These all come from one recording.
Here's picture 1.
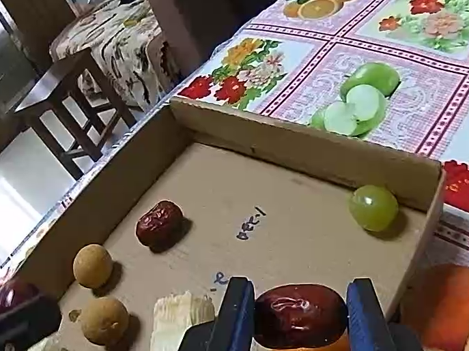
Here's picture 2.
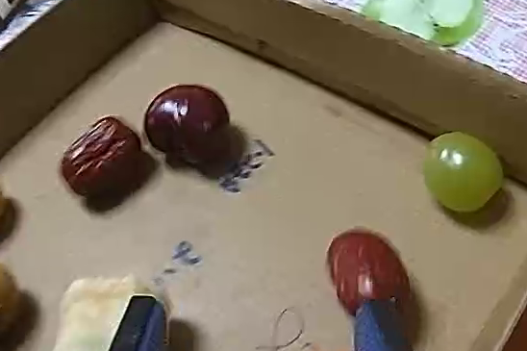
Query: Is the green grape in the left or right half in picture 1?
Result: right
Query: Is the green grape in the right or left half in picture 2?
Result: right
